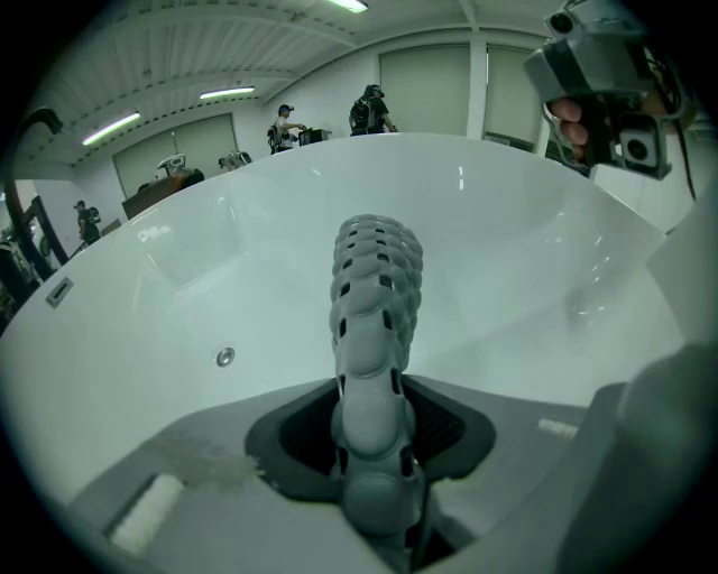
quick q: the spot at 233,316 farther from cam than the spot at 337,141? Return a boolean.
True
Order the small round fitting and the spot at 249,278 by distance to the camera: which is closest? If it isn't there, say "null".
The small round fitting.
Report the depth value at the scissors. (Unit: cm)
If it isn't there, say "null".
null
How far back from the lens is the spot at 258,278 in cm?
66.7 cm.
